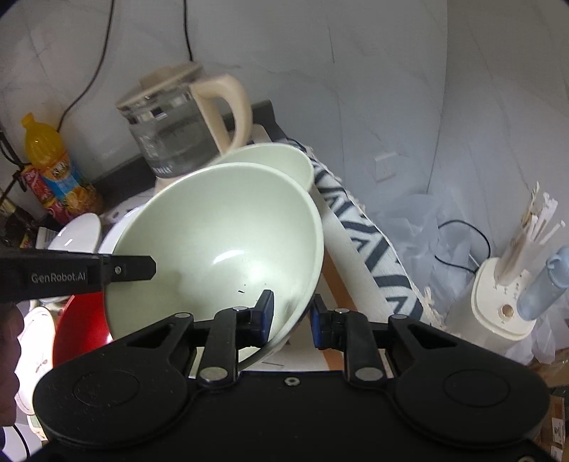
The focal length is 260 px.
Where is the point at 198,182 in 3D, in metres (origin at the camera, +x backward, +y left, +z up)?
(-0.190, 0.070, 0.041)

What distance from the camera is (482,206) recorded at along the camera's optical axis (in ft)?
2.282

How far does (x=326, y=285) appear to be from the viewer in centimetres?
27.4

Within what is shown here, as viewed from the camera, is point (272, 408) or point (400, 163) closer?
point (272, 408)

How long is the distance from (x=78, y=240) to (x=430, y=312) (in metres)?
0.525

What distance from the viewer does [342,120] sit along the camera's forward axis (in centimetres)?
60.4

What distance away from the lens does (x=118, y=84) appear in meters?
0.361

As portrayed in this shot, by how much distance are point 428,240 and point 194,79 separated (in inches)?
31.42

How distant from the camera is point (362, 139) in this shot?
0.668 m

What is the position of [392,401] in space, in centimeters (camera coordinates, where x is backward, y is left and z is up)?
(-4.7, -2.2, -3.6)

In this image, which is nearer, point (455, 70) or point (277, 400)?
point (277, 400)

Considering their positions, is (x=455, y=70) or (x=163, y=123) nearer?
(x=163, y=123)

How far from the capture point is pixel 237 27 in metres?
0.366

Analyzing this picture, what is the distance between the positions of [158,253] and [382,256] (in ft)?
0.725

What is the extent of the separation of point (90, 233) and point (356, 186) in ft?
2.334

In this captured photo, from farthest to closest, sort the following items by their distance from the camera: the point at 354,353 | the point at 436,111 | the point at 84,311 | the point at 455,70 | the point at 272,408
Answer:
the point at 436,111
the point at 455,70
the point at 84,311
the point at 354,353
the point at 272,408

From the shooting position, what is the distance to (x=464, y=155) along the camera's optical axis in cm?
68.4

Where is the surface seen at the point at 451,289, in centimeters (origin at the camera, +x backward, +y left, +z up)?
(-72.6, -50.8, -16.8)

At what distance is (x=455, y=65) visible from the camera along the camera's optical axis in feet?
1.743

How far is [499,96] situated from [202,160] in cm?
71.8

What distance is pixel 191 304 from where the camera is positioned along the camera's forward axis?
0.191m

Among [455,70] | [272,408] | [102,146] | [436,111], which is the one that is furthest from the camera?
[436,111]

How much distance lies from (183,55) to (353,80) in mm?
379
